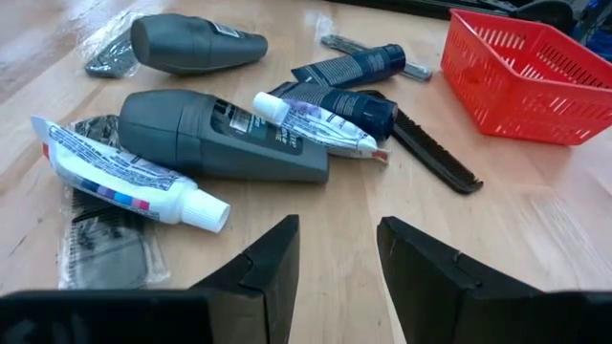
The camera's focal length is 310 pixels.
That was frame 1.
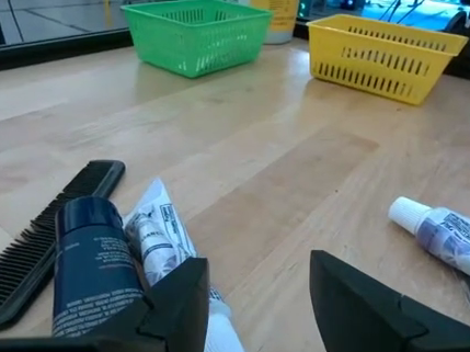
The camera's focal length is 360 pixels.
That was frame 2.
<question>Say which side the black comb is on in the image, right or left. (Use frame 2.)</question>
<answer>left</answer>
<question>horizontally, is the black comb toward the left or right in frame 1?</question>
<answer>right</answer>
